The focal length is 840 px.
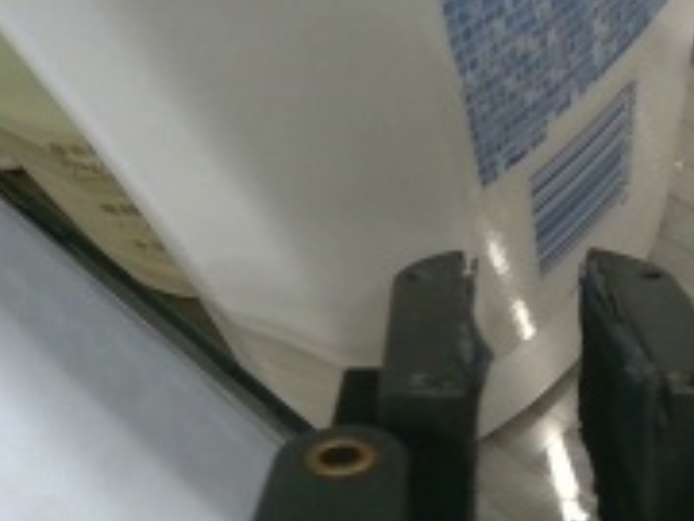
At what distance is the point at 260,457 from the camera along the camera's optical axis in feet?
0.597

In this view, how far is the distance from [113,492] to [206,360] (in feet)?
0.110

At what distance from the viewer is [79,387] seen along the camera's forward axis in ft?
0.660

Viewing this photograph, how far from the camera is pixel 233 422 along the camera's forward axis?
7.38 inches

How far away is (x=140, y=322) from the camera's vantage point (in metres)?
0.206

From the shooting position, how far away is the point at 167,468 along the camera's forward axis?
7.33 inches

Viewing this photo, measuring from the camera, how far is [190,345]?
0.196 metres

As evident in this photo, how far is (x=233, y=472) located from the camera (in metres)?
0.182

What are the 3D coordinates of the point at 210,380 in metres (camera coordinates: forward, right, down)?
(0.194, -0.030, 0.027)

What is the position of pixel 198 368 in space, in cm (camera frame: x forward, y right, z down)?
(19.6, -3.3, 2.5)

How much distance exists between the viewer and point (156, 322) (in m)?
0.201

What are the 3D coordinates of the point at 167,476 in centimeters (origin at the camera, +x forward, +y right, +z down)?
(18.5, -3.8, 4.6)

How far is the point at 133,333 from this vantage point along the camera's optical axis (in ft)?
0.672
